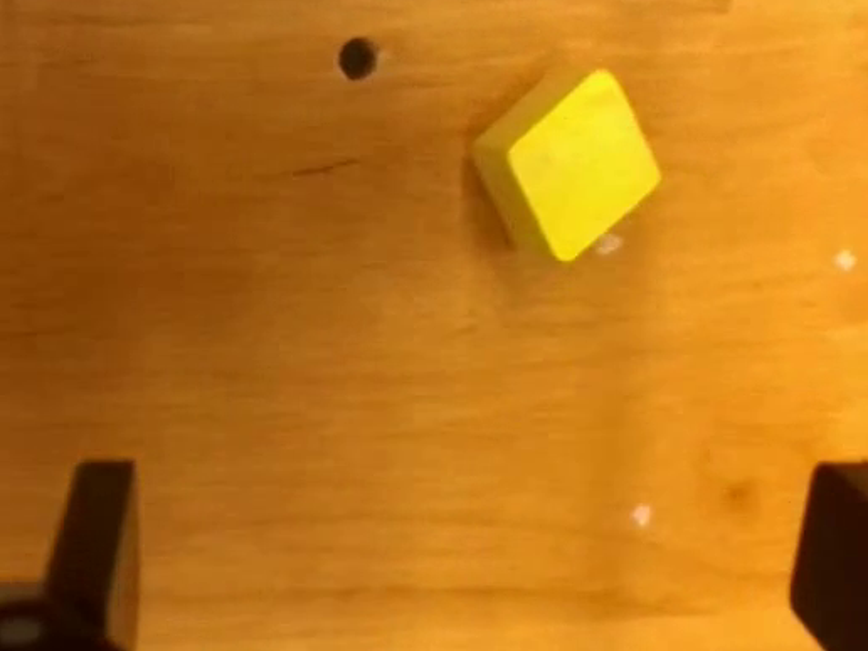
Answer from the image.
[INFO] the block est. width (centimetres): 3.7
[INFO] the block observed depth (centimetres): 27.0
